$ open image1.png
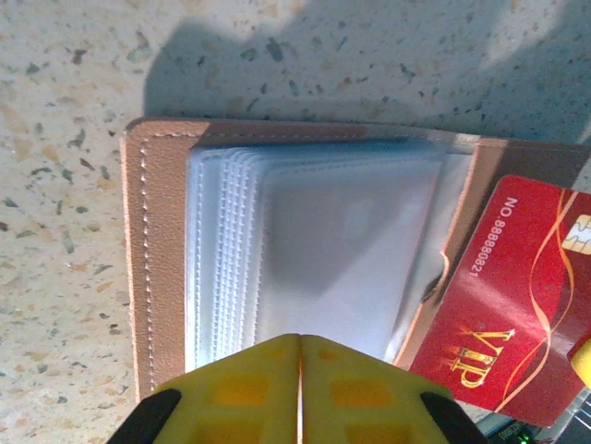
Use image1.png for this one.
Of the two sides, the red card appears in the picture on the right.
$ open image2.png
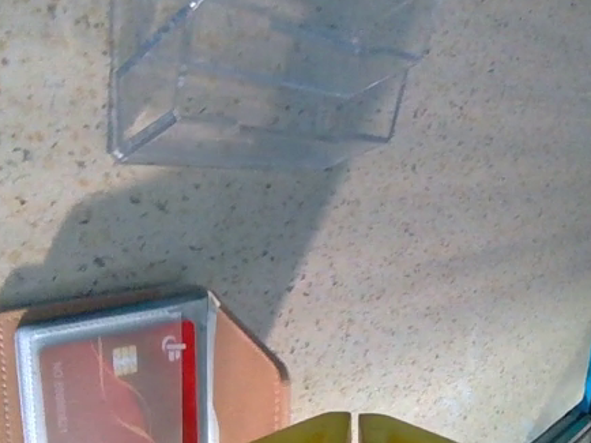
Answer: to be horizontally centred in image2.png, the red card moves right.
